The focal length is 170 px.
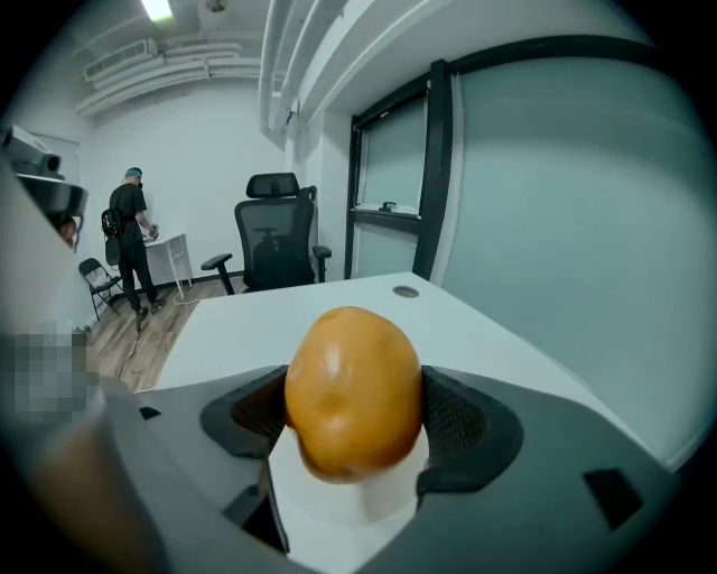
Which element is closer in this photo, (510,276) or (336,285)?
(336,285)

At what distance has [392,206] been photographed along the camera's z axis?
115.1cm

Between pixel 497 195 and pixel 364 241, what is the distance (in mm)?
1165

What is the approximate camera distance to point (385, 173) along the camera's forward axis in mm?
1132

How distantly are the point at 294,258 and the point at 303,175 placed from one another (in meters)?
1.42

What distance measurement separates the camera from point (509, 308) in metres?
0.58

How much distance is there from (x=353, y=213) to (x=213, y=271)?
7.262 ft

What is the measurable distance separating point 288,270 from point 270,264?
0.432 feet

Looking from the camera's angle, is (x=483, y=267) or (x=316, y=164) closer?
(x=483, y=267)

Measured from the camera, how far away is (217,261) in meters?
0.68

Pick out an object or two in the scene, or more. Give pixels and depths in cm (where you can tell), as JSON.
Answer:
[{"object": "food", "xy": [353, 391], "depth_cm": 6.1}, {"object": "plate", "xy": [346, 509]}, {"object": "person", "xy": [132, 240]}]

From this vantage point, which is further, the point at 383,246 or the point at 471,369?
the point at 383,246

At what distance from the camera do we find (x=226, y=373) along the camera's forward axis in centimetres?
19.4

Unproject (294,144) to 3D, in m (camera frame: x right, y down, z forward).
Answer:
(-0.727, -1.653, 1.584)

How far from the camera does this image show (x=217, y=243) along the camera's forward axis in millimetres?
1970

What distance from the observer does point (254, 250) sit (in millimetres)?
1028

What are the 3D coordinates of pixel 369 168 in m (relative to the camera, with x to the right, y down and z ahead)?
(0.116, -1.012, 1.306)

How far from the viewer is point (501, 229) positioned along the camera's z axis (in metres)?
0.57
